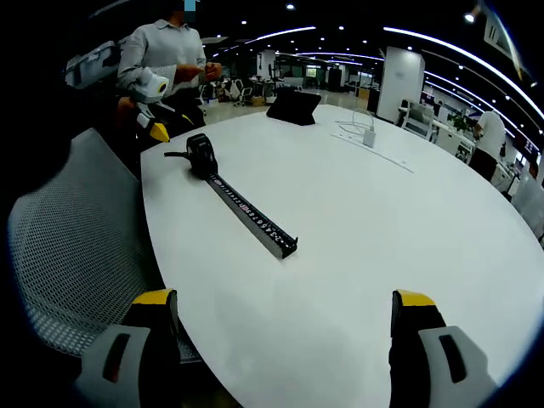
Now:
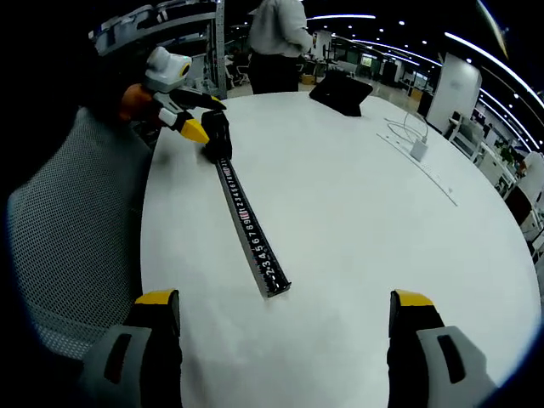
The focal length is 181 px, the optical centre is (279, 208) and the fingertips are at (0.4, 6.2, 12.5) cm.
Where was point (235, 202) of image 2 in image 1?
[235, 201]
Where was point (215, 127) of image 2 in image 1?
[201, 147]
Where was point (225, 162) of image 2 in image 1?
[214, 176]
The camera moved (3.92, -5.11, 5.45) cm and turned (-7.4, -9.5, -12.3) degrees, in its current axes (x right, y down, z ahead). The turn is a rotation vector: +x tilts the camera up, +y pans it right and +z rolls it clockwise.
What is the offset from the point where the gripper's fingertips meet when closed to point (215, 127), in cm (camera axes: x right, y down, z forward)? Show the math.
Same point in image 1: (201, 147)
Lens distortion: significant, but it mostly cancels in the depth
Corrected for the turn = (201, 147) rotated by (7.4, 9.5, 12.3) degrees = (248, 111)
Shift in x = 248 - 215 = 33 px
Pixels from centre = 248 - 279 = -31 px
Depth = (focal length * move right - pixels from centre * move ahead) / shift = (181 * 3.92 - (-31) * 5.45) / 33 = (709.52 - (-168.95)) / 33 = 878.47 / 33 = 26.6 cm
Right of the camera: about -10.7 cm
Down from the camera: about -13.7 cm
From the fingertips = (right, down, depth) - fingertips = (-10.7, -13.7, 26.6) - (0.4, 6.2, 12.5) = (-11.1, -19.9, 14.1) cm
Between the fingers? no
